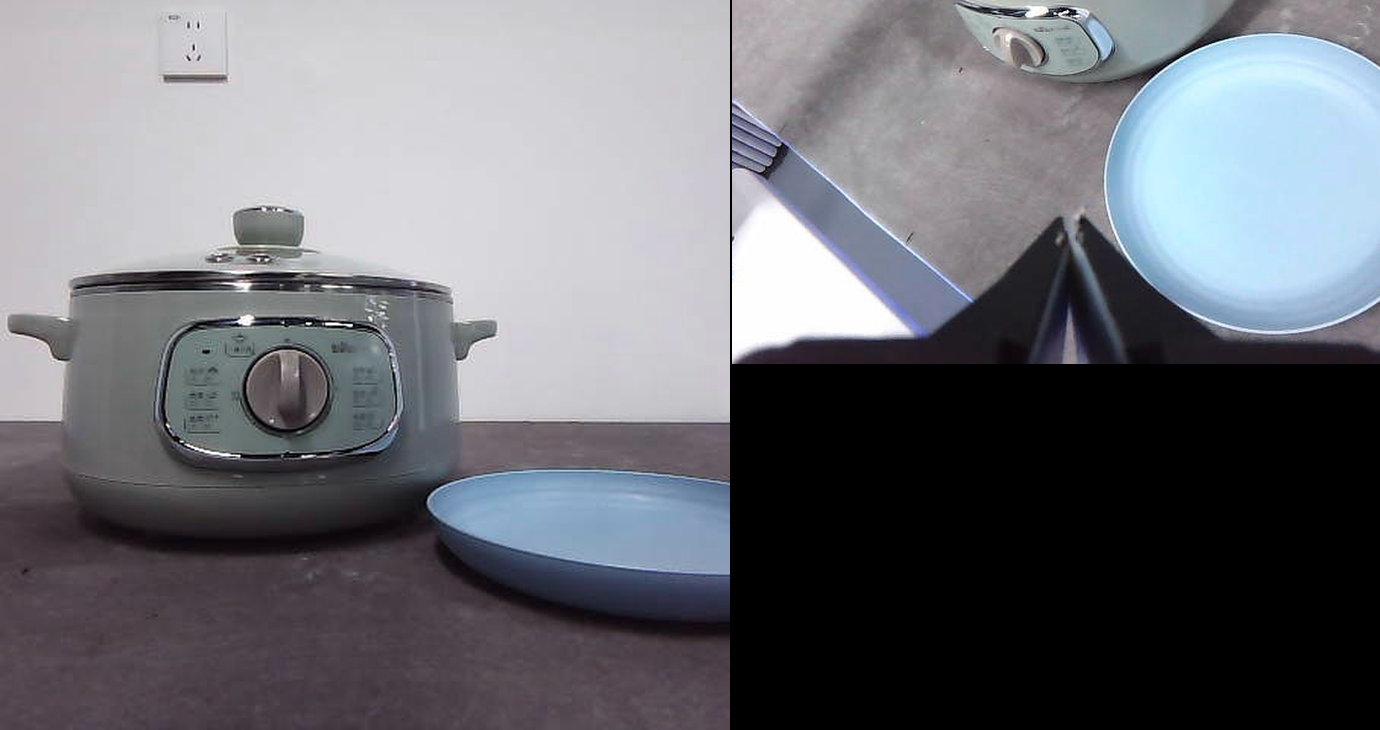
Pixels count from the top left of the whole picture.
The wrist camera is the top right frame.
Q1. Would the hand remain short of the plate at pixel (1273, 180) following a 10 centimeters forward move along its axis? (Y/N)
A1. Y.

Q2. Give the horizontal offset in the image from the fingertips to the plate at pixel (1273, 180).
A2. I'd say 13.3 centimeters to the right.

